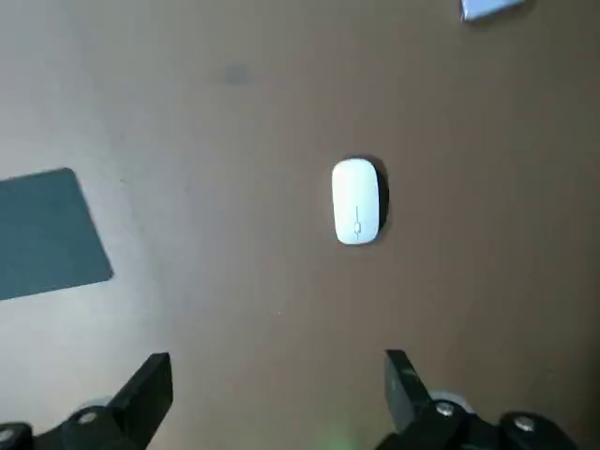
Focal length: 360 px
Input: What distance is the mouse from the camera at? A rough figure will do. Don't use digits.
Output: forty-six centimetres
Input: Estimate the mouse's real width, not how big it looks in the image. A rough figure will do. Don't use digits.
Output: six centimetres
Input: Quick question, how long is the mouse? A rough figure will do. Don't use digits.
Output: eleven centimetres
